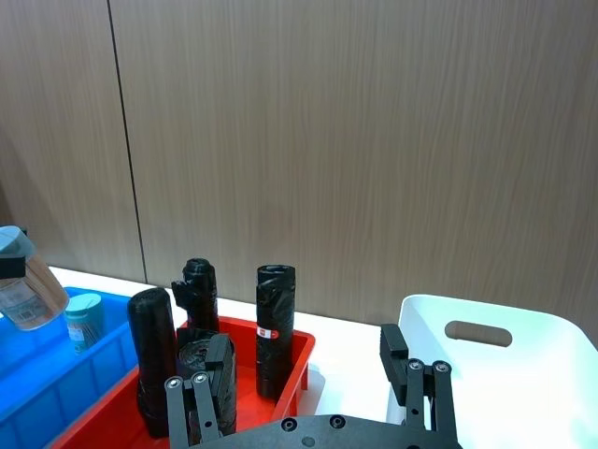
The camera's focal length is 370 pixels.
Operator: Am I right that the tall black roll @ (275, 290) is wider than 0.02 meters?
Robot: yes
